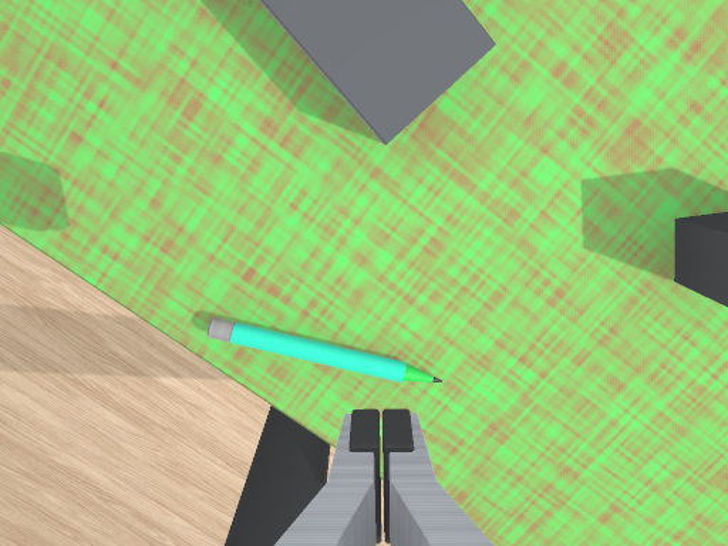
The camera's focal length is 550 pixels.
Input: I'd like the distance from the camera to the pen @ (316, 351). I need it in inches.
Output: 9.9 inches
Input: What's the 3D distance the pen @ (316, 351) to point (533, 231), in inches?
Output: 4.4 inches
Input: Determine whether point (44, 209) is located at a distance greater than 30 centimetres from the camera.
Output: no
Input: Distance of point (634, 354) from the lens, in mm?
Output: 263 millimetres
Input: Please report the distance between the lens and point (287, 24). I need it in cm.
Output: 19.4 centimetres
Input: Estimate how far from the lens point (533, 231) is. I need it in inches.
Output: 9.7 inches
